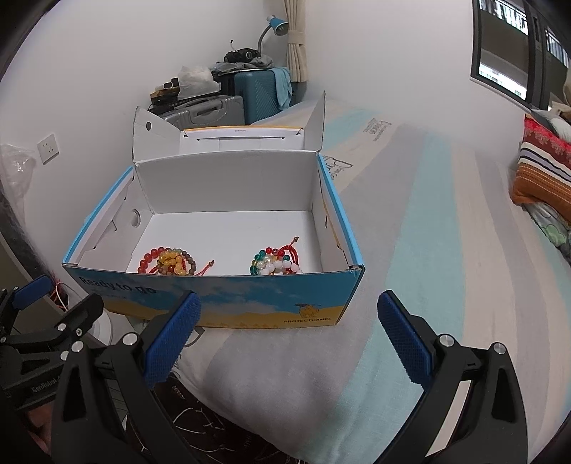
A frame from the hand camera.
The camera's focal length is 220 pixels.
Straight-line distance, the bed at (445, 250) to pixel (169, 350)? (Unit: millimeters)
445 millimeters
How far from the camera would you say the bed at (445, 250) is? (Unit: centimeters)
34.7 centimeters
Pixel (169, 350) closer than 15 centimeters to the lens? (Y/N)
Y
